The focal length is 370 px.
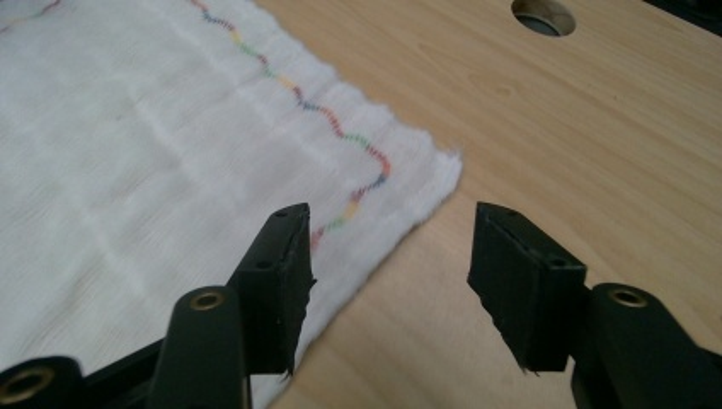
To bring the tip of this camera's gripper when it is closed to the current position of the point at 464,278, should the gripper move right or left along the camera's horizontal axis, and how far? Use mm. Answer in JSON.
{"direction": "right", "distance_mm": 38}

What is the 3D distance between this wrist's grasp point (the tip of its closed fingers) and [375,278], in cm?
5.7

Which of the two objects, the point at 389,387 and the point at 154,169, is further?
the point at 154,169

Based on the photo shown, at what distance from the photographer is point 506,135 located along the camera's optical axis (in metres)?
0.214

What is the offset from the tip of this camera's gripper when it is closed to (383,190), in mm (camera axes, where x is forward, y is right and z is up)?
(73, 3, 14)

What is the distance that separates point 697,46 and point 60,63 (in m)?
0.429

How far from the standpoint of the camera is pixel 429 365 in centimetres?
14.8

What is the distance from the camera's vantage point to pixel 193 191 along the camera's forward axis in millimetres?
173

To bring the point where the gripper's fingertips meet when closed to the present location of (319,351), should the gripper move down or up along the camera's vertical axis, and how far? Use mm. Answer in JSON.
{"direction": "down", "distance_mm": 52}

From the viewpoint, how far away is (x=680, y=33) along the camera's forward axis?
28.6 cm

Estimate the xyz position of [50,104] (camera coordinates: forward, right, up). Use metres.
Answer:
(0.188, -0.159, 0.051)

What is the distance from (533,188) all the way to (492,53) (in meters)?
0.106

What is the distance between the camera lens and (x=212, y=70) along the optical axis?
0.212 m

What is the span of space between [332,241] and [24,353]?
4.77 inches

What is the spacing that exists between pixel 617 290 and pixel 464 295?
10.1cm

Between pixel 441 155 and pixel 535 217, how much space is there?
0.057 m

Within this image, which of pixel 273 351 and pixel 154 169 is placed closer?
pixel 273 351

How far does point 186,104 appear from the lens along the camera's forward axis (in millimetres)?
198

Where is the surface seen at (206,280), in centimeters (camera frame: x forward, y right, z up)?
(15.4, -6.4, -3.2)

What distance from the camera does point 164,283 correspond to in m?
0.152

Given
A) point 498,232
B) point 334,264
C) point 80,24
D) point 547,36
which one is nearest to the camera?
point 498,232

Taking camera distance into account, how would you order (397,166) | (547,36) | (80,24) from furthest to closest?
1. (547,36)
2. (80,24)
3. (397,166)

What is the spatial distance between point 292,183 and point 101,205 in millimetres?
85

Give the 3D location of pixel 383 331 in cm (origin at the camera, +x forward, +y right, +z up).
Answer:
(15.2, 1.0, -5.2)

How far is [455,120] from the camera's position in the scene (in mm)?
215

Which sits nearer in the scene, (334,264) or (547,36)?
(334,264)

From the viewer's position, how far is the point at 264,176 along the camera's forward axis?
0.182 m
